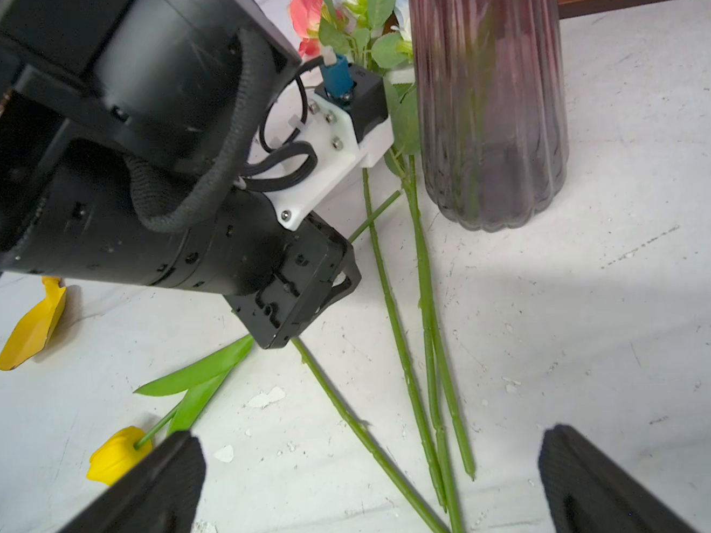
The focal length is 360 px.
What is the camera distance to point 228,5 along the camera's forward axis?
0.095m

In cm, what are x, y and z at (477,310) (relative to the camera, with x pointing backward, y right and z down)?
(-25.8, 8.8, 2.9)

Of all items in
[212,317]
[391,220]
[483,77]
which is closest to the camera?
[483,77]

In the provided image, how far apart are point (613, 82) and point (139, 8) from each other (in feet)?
1.117

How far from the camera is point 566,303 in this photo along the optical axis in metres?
0.238

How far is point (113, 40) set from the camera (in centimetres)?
9.6

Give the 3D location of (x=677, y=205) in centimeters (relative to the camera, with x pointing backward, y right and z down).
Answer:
(-23.4, 21.7, -3.8)

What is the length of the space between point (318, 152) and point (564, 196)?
0.190m

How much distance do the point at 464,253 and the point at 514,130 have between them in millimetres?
106

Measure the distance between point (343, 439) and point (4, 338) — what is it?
18.23 inches

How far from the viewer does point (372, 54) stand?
367 millimetres

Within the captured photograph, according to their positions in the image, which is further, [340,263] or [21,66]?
[340,263]

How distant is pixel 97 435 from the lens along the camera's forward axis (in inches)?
13.69

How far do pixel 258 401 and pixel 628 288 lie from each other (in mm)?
275

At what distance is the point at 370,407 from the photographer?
263 millimetres

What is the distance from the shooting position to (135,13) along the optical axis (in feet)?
0.307

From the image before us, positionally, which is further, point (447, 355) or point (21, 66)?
point (447, 355)

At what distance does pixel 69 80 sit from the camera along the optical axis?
0.096m

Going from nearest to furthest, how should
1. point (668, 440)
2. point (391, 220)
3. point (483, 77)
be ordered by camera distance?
point (483, 77) < point (668, 440) < point (391, 220)

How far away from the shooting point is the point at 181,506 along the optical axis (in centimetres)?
9.2

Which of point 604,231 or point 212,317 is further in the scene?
point 212,317

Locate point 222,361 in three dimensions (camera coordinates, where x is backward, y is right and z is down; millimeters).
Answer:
(-304, -107, 71)

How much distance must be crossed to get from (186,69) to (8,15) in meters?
0.039
